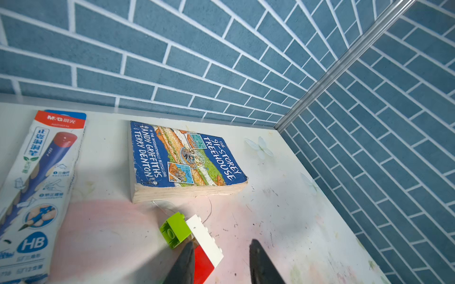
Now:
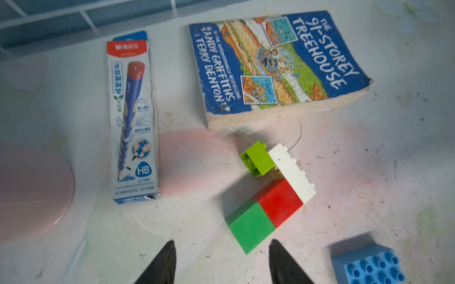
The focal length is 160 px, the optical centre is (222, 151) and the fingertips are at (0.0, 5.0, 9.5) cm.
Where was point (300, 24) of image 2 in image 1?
[208, 141]
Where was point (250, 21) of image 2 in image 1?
[177, 131]
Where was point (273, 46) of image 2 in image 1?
[191, 148]
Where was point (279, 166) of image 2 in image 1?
[195, 234]
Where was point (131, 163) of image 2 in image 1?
[16, 234]
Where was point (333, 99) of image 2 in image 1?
[229, 186]
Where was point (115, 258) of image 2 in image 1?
out of view
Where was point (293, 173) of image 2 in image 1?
[205, 240]
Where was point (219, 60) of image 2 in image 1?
[151, 148]
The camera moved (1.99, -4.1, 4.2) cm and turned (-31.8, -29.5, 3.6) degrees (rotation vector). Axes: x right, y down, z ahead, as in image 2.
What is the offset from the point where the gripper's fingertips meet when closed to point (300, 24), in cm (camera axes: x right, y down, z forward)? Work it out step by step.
Match in image 1: (208, 141)
Lens distortion: small
With the camera's turn undone = (208, 141) rotated by (31.8, 29.5, -3.6) degrees = (300, 26)
Parallax in y = 26 − 24 = 2 px, too small to triangulate
Depth ≈ 21.6 cm
Right of the camera ≈ 10.6 cm
Down from the camera ≈ -16.1 cm
Offset = (right, down, depth) − fingertips = (10.6, -16.1, 21.6) − (0.0, 5.0, 9.5) = (10.6, -21.1, 12.1) cm
Is that point where the fingertips would close? no
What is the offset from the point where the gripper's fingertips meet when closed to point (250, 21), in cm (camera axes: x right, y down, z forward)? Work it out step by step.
Match in image 1: (177, 131)
Lens distortion: small
With the camera's turn undone = (177, 131) rotated by (31.8, 29.5, -3.6) degrees = (258, 22)
Parallax in x = 258 − 250 = 8 px, too small to triangulate
Depth ≈ 21.1 cm
Right of the camera ≈ 3.7 cm
Down from the camera ≈ -16.1 cm
Offset = (right, down, depth) − fingertips = (3.7, -16.1, 21.1) − (0.0, 5.0, 9.5) = (3.7, -21.1, 11.6) cm
Is that point where the fingertips would close? no
